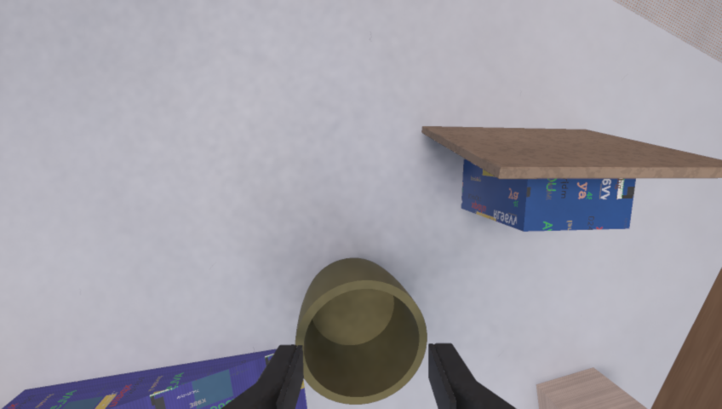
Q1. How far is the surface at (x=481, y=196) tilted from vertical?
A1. 0°

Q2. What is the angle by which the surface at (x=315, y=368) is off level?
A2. 89°

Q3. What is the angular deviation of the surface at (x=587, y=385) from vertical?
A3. 0°

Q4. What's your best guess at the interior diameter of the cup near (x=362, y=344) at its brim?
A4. 6.1 cm

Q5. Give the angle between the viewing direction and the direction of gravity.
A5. 12°

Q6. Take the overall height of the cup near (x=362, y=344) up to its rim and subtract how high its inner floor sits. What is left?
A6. 4.4 cm

